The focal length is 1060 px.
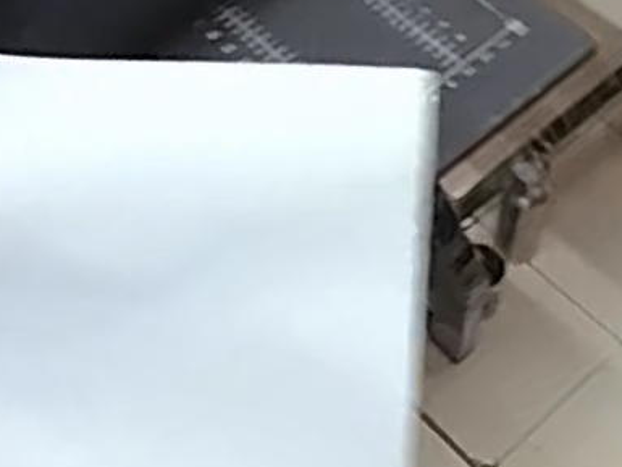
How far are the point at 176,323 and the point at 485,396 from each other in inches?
41.50

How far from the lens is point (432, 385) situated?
167.3cm

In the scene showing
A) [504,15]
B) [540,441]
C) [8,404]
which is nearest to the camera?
[8,404]

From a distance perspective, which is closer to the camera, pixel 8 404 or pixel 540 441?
pixel 8 404

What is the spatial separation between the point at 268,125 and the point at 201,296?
12.3 centimetres

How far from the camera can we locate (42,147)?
0.710m

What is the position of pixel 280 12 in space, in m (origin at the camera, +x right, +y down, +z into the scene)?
(-0.026, -0.186, 0.890)

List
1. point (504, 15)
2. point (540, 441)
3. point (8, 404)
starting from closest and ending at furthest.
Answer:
point (8, 404), point (504, 15), point (540, 441)

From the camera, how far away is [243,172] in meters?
0.709

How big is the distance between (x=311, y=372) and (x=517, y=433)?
1029mm

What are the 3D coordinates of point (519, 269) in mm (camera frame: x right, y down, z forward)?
(352, 60, 1782)

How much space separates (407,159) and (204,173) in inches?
5.36

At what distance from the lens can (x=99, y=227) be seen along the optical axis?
70.5 centimetres

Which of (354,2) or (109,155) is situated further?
(354,2)

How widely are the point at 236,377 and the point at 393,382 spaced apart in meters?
0.101

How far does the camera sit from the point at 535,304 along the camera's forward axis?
1.747 m

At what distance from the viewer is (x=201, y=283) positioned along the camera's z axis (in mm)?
702

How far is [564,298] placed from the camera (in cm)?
175.1

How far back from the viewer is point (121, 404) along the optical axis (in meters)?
0.681

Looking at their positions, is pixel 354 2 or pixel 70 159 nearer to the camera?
pixel 70 159

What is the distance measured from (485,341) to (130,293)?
1098 millimetres

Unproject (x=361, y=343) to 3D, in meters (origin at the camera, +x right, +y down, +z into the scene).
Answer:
(0.033, 0.071, 0.687)

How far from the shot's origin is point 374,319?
0.688m
